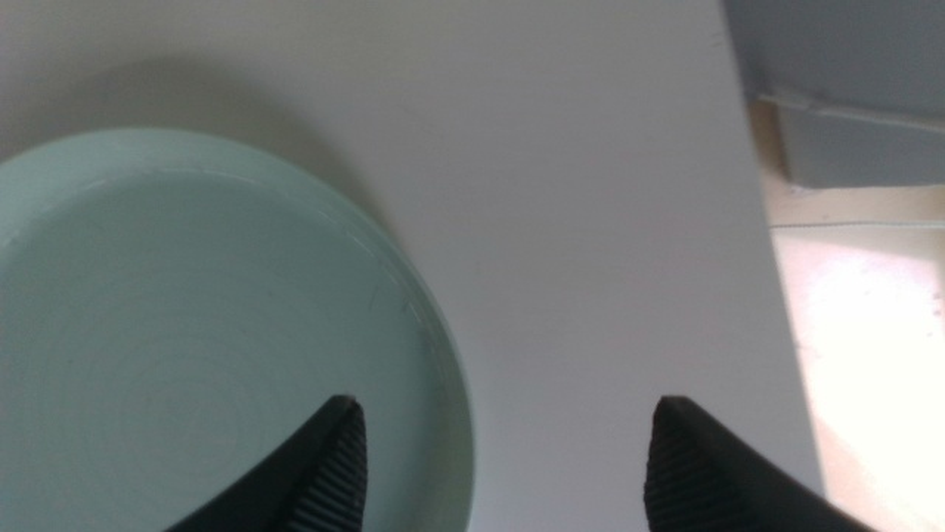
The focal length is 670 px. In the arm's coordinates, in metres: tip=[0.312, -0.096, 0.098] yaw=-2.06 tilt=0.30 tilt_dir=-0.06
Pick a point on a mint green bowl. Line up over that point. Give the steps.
Mint green bowl: at (214, 302)
Where the gripper would land: (531, 344)
Error right in the image: about -0.097 m
Error up in the image: about 0.013 m
Image right, in the arm's axes = (cos(yaw), sin(yaw)) = (cos(-2.06), sin(-2.06)) = (-0.470, -0.883)
Image up, in the arm's axes = (-sin(yaw), cos(yaw)) = (0.883, -0.470)
Move = error right * image right + error up * image up = -0.097 * (-0.470, -0.883) + 0.013 * (0.883, -0.470) = (0.057, 0.080) m
Goal = tip + move = (0.312, -0.096) + (0.057, 0.080) = (0.369, -0.016) m
Distance to move = sqrt(0.057^2 + 0.080^2) = 0.098 m
Lined up before the move (within 0.02 m)? 0.098 >= 0.02, so no
